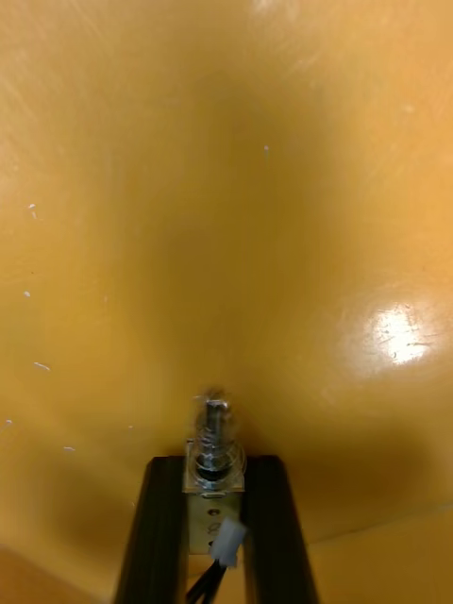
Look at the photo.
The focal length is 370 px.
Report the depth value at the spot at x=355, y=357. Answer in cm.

8.3 centimeters.

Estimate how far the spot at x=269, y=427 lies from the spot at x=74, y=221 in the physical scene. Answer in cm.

6.8 centimeters.

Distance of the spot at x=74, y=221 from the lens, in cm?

6.7 centimeters.

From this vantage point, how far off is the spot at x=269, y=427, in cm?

9.5 centimeters.

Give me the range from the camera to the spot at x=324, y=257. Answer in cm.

7.1 centimeters.

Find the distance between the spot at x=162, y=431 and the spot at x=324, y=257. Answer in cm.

6.0 centimeters.

